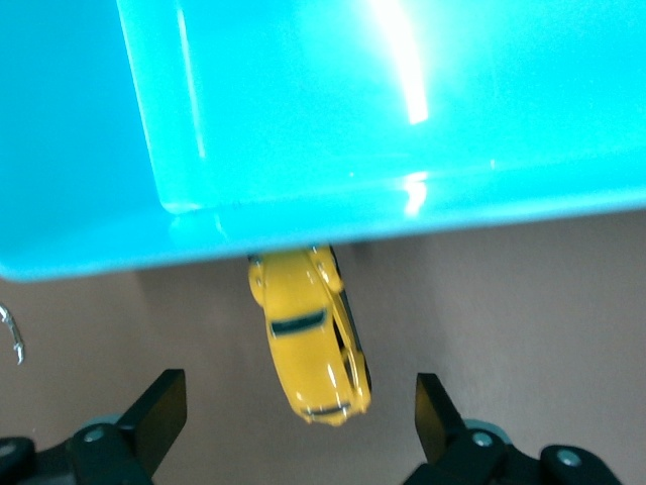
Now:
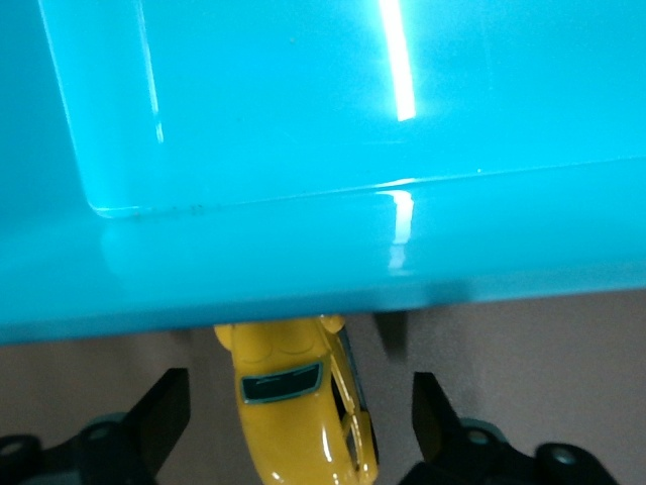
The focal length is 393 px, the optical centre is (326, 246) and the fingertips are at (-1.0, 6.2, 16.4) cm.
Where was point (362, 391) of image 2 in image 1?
[358, 336]
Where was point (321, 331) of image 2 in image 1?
[326, 288]
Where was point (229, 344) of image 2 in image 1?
[261, 299]
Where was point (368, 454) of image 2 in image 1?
[362, 381]
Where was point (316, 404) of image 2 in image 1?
[323, 339]
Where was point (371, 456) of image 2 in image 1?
[365, 383]
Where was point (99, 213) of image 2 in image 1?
[167, 210]
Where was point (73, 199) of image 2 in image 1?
[152, 200]
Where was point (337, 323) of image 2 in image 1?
[338, 284]
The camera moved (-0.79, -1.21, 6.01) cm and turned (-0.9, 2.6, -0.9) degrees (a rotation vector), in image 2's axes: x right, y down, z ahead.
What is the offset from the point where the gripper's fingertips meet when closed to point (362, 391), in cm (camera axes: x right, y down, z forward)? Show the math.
Same point in image 1: (358, 336)
Lens distortion: small
Without the rotation = (358, 336) rotated by (0.9, -2.6, 0.9) degrees = (339, 330)
Parallax in y = 330 - 391 = -61 px
Pixels from centre = 330 - 246 = 84 px
Depth = (focal length * move down - pixels from centre * move ahead) / parallax = (393 * (-1.21) - 84 * 6.01) / (-61) = (-475.53 - 504.84) / (-61) = -980.37 / (-61) = 16.1 cm
Right of the camera = (x - centre x) * depth / focal length = (362 - 326) * 16.1 / 393 = 1.5 cm
Down from the camera = (y - centre y) * depth / focal length = (391 - 246) * 16.1 / 393 = 5.9 cm
Offset = (right, down, depth) - fingertips = (1.5, 5.9, 16.1) - (-1.0, 6.2, 16.4) = (2.5, -0.3, -0.3) cm
Is that point where the fingertips would close? maybe
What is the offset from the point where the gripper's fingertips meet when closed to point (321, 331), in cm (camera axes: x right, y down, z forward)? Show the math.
Same point in image 1: (326, 288)
Lens distortion: small
Without the rotation = (326, 288) rotated by (0.9, -2.6, 0.9) degrees = (308, 282)
Parallax in y = 282 - 331 = -49 px
Pixels from centre = 282 - 246 = 36 px
Depth = (focal length * move down - pixels from centre * move ahead) / parallax = (393 * (-1.21) - 36 * 6.01) / (-49) = (-475.53 - 216.36) / (-49) = -691.89 / (-49) = 14.1 cm
Right of the camera = (x - centre x) * depth / focal length = (321 - 326) * 14.1 / 393 = -0.2 cm
Down from the camera = (y - centre y) * depth / focal length = (331 - 246) * 14.1 / 393 = 3.0 cm
Offset = (right, down, depth) - fingertips = (-0.2, 3.0, 14.1) - (-1.0, 6.2, 16.4) = (0.8, -3.2, -2.3) cm
Is that point where the fingertips would close? no
